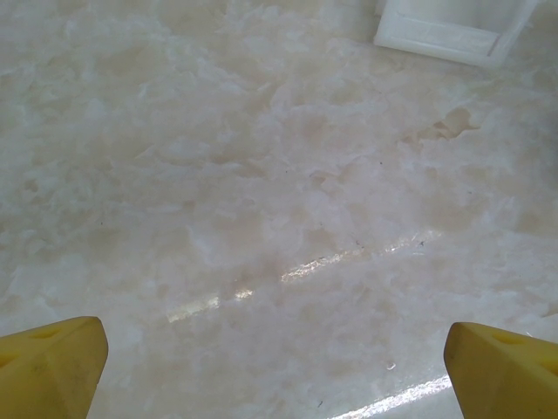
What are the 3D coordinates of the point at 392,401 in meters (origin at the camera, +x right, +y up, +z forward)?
(0.101, -0.159, 0.286)

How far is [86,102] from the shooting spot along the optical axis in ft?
1.089

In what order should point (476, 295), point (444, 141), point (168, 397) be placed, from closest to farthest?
point (168, 397), point (476, 295), point (444, 141)

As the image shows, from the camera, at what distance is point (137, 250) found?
306 millimetres

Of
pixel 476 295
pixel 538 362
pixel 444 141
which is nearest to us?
pixel 538 362

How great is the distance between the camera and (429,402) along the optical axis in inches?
11.28

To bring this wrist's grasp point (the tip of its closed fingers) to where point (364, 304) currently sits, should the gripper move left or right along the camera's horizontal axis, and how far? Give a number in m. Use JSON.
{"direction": "right", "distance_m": 0.079}

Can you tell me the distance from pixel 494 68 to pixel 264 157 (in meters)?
0.256

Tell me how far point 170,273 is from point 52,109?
0.654 ft

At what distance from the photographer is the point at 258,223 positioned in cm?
31.3

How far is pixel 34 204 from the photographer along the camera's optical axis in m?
0.312

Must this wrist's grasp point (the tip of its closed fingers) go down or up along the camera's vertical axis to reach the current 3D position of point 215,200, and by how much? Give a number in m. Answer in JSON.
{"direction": "up", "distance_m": 0.045}

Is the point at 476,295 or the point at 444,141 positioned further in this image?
the point at 444,141

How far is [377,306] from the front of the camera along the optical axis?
30.1 cm

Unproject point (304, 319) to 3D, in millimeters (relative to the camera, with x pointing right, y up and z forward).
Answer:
(27, -93, 298)

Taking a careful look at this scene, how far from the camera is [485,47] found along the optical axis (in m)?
0.308

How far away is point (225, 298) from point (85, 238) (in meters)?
0.137

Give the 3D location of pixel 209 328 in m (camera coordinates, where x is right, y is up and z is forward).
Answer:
(-0.055, -0.100, 0.295)

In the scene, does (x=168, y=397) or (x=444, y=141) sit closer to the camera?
(x=168, y=397)

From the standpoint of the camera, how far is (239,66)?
13.51 inches

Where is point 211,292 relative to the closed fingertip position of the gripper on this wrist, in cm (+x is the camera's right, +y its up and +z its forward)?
(-5.5, -3.6, 20.7)

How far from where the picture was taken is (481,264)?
0.310 meters

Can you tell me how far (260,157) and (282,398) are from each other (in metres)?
0.212

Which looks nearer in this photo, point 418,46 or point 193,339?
point 193,339

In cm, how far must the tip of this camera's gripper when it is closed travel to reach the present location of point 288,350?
21.6

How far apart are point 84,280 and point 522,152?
429mm

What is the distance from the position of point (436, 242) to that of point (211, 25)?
30.9 centimetres
